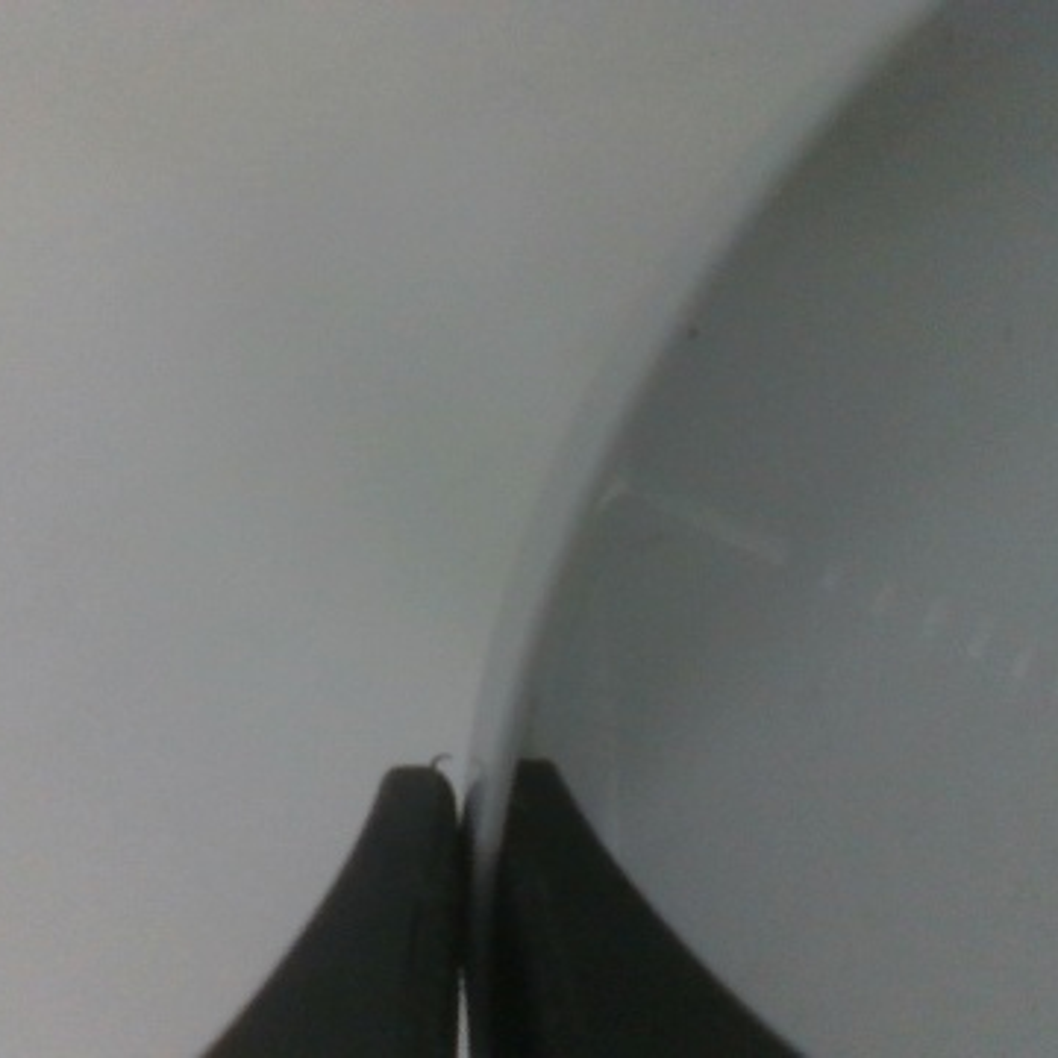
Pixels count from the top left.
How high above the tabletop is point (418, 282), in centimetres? 0.0
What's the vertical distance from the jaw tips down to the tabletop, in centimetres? 9.0
